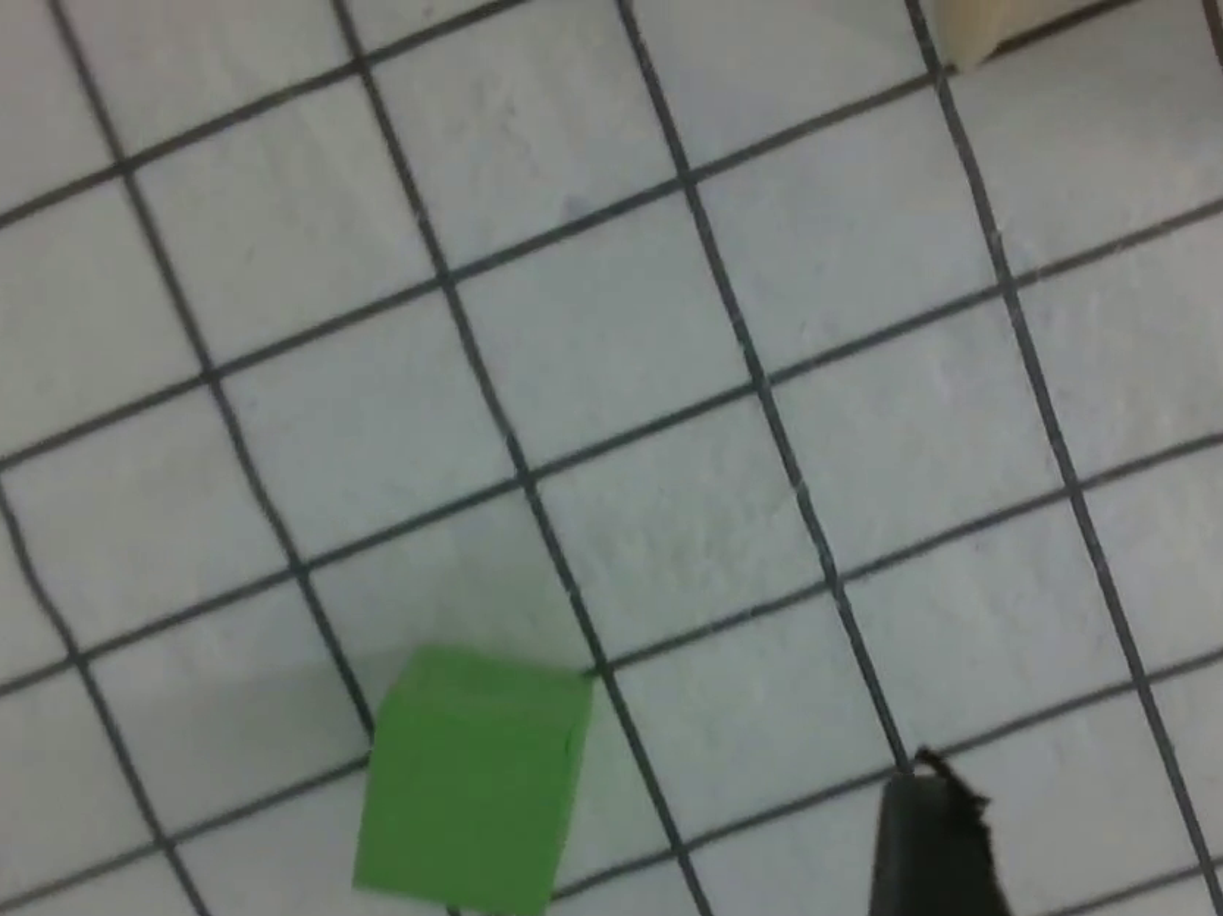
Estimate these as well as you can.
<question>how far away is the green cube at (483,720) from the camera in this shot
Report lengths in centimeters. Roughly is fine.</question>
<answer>23</answer>
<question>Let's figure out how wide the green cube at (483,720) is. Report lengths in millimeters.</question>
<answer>36</answer>
